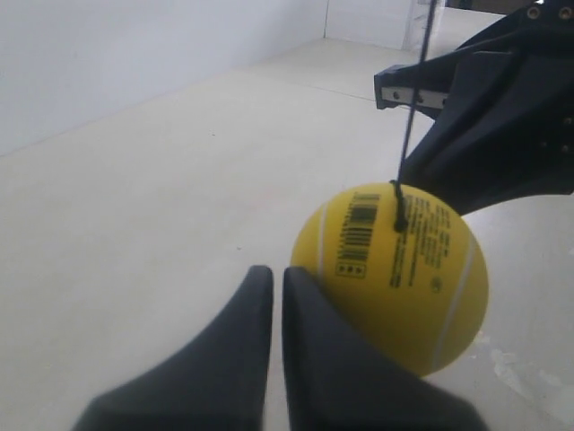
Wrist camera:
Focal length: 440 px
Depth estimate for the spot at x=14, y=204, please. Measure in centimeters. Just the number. 47.5
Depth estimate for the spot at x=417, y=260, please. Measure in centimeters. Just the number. 11.8
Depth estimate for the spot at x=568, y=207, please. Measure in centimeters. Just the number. 49.3
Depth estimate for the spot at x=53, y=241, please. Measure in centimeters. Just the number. 42.4
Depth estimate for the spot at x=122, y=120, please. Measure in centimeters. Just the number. 66.7
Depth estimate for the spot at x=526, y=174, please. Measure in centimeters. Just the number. 17.6
